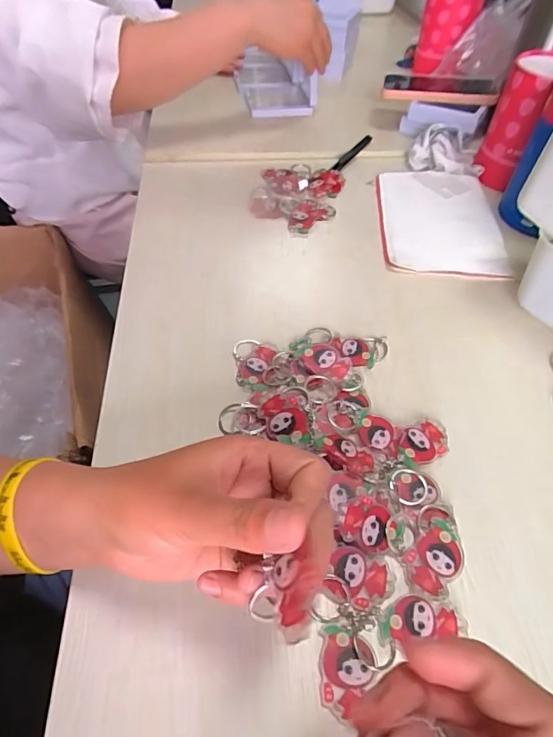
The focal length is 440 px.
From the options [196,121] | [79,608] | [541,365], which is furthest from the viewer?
[196,121]

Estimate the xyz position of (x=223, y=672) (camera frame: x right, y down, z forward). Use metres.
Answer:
(-0.028, 0.161, 0.235)

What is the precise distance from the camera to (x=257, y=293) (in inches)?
16.51

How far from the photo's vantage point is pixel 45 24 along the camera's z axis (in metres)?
0.479

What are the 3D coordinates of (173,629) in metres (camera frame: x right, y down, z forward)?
(-0.057, 0.145, 0.247)

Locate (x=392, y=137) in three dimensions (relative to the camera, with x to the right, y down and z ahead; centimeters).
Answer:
(16.3, -32.5, 62.1)

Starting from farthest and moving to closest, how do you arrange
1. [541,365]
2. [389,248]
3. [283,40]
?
1. [283,40]
2. [389,248]
3. [541,365]

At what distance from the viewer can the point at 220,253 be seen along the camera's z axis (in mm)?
455

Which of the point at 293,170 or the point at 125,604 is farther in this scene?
the point at 293,170

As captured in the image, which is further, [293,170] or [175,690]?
[293,170]

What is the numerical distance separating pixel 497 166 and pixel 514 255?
0.471 ft

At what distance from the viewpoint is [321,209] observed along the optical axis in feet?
1.635

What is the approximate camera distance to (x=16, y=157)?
2.339 feet

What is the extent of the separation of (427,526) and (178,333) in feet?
0.821

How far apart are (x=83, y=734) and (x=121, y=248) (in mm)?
699

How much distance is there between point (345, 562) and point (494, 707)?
131mm

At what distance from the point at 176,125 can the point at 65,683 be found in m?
0.625

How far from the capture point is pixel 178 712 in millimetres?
224

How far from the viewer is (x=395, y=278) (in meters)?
0.437

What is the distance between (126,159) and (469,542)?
761 mm

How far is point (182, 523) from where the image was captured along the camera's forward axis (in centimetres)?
18.7

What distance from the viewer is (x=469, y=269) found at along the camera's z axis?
446mm

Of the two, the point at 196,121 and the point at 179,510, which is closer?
the point at 179,510
